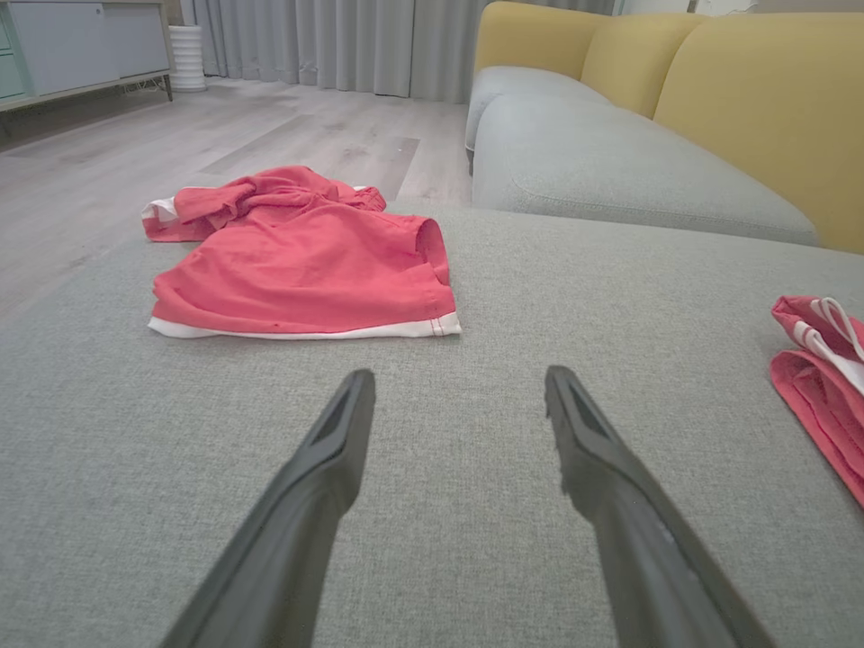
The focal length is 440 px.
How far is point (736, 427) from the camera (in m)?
0.239
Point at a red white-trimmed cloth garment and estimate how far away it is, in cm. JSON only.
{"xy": [310, 268], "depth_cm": 29.0}
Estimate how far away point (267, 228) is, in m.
0.326
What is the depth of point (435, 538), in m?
0.185
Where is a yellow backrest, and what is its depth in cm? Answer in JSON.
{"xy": [863, 106], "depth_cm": 70.9}
